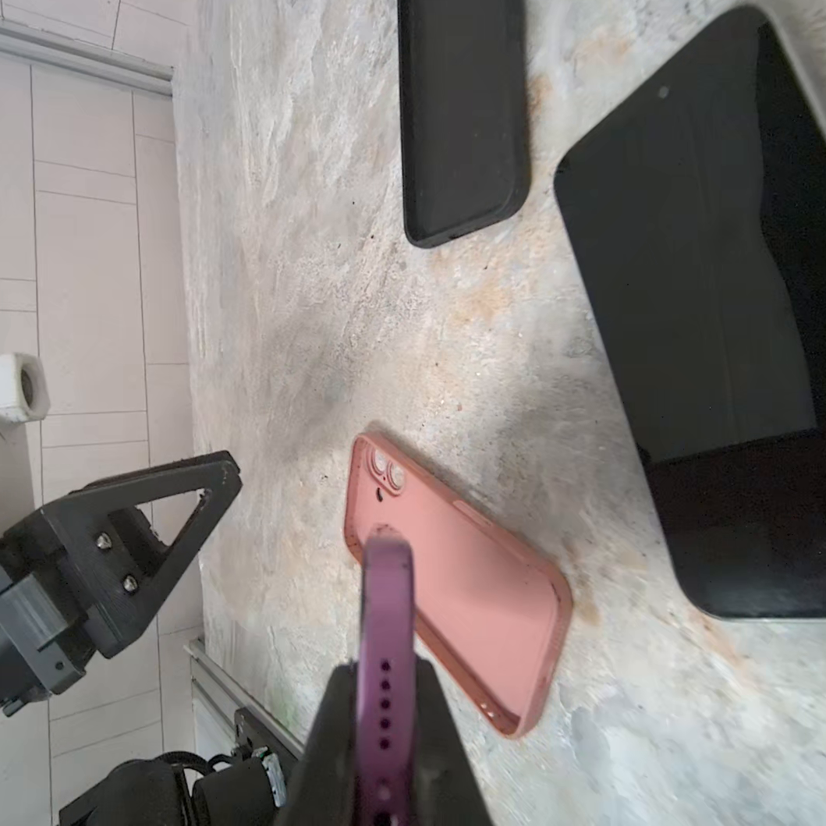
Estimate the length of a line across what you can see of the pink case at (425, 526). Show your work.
True size ~ 15.9 cm
Edge pixels: (355, 441), (551, 678)
Apparent size = sqrt((551 - 355)**2 + (678 - 441)**2) = 308 px
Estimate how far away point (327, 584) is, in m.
0.364
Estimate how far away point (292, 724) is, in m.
0.417
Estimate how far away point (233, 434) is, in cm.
53.0
